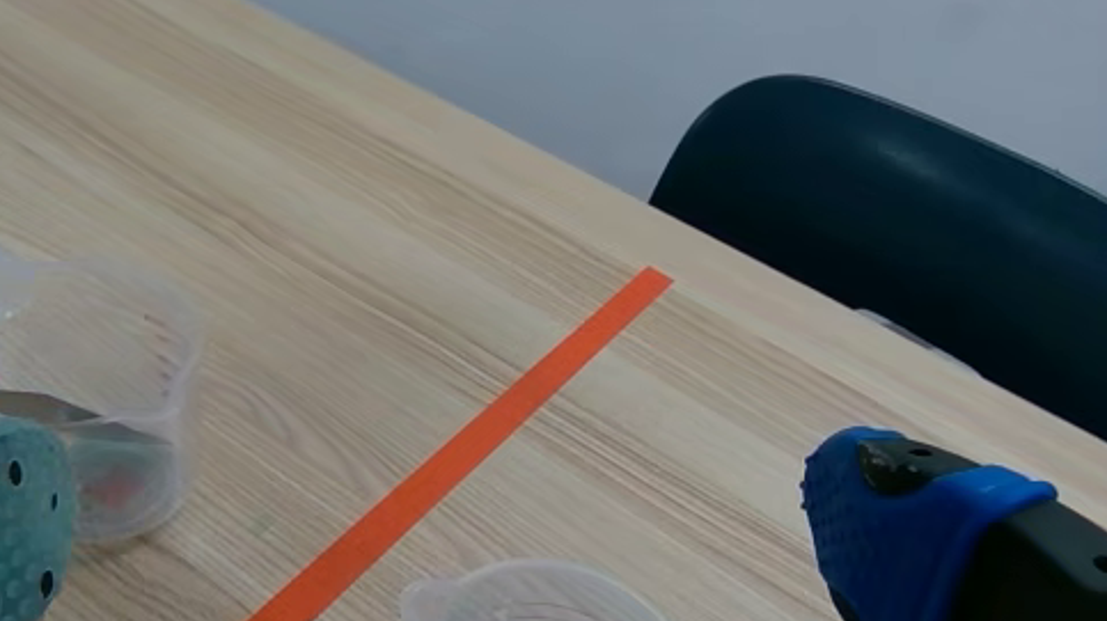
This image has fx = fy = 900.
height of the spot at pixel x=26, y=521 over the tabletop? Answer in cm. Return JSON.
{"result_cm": 25}
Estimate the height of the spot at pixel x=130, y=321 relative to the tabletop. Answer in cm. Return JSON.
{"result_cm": 6}
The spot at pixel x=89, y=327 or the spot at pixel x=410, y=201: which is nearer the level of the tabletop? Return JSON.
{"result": "spot at pixel x=410, y=201"}
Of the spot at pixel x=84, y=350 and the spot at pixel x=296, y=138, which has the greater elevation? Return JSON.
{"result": "spot at pixel x=84, y=350"}
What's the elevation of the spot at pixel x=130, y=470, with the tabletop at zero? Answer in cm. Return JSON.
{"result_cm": 5}
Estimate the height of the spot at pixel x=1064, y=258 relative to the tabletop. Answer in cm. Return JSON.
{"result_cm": 5}
